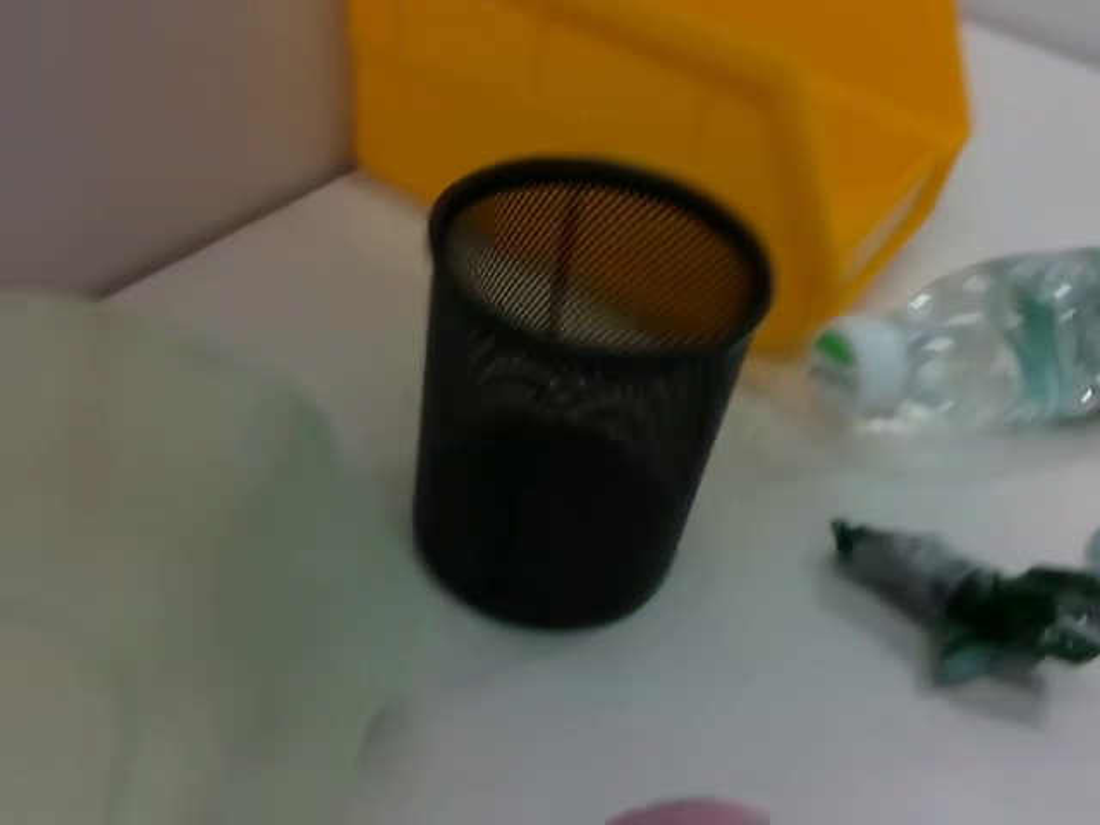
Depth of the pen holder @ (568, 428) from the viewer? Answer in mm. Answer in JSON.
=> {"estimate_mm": 234}
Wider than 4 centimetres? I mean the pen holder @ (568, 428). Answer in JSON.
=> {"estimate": true}
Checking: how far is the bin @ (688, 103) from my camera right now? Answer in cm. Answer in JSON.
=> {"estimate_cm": 33.6}
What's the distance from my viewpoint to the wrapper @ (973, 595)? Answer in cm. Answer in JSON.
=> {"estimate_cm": 29.0}
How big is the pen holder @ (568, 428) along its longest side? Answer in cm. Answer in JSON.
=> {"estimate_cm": 12.5}
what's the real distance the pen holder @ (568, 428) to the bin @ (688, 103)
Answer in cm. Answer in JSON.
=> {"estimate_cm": 15.1}
